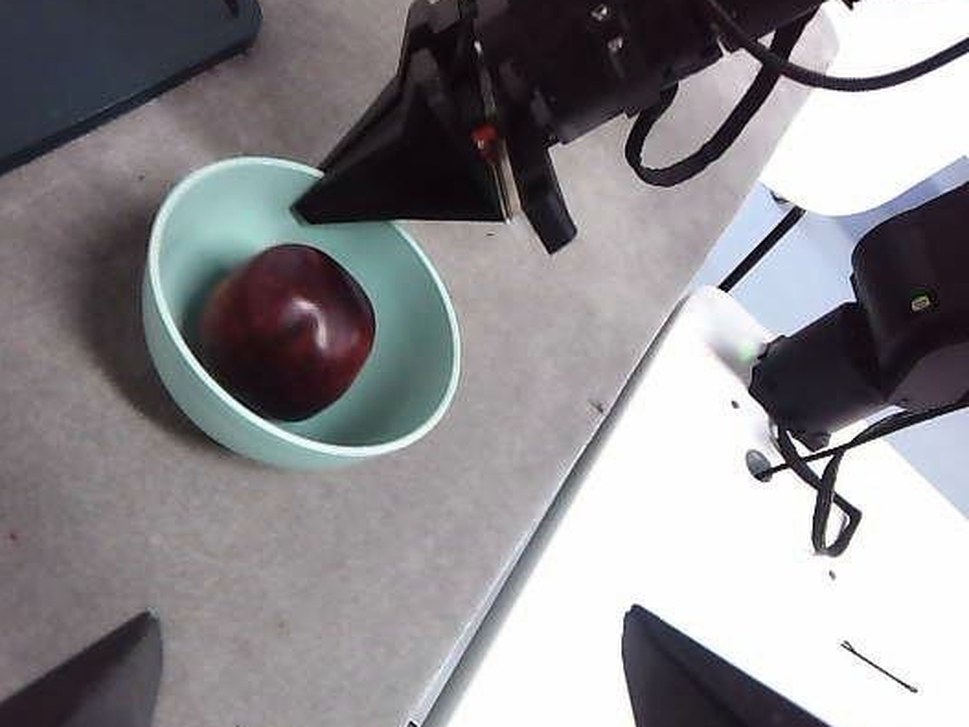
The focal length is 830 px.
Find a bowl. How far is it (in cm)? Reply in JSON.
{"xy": [227, 210], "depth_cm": 32.0}
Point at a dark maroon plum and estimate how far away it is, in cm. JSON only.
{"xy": [289, 324], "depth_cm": 28.8}
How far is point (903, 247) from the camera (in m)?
0.403
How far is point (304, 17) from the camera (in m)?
0.439
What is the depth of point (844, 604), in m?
0.457
